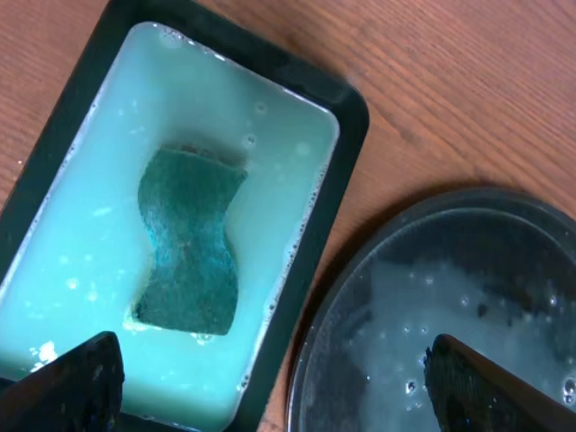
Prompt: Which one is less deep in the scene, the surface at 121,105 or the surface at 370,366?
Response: The surface at 121,105

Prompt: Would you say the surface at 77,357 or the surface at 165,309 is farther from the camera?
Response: The surface at 165,309

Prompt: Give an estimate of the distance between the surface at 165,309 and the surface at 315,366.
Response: 12.4 centimeters

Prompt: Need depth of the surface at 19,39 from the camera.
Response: 25.1 centimeters

